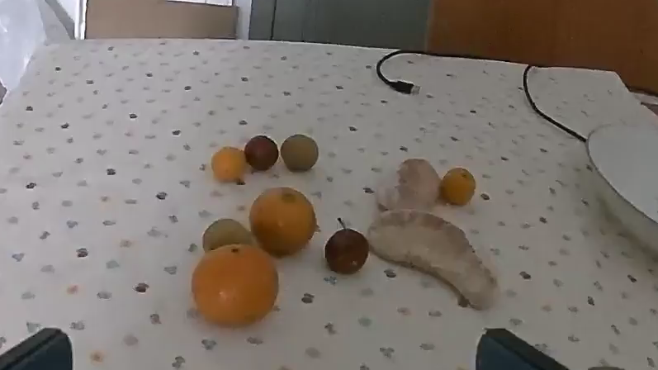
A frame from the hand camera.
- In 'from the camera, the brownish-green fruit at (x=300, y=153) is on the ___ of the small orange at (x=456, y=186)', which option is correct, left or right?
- left
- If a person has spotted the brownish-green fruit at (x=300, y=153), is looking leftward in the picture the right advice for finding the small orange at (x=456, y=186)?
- no
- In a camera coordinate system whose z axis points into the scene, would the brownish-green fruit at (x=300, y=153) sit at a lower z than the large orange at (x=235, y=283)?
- no
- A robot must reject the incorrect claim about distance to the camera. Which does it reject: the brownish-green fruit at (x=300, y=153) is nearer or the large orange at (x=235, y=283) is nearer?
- the brownish-green fruit is nearer
